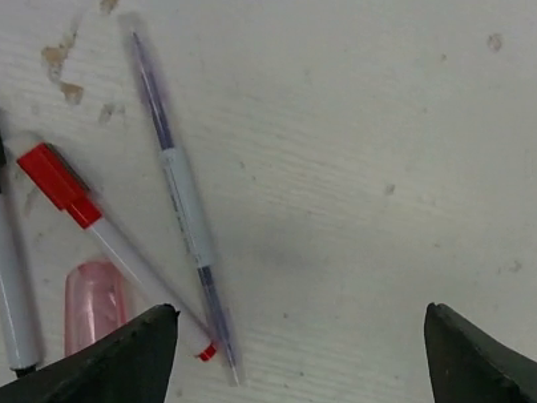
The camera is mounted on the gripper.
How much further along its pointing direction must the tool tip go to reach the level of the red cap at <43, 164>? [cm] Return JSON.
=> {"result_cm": 6.2}
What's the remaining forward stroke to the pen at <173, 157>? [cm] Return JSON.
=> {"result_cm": 7.8}
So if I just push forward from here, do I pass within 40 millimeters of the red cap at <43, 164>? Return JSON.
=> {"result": false}
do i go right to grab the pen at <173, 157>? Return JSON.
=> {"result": false}
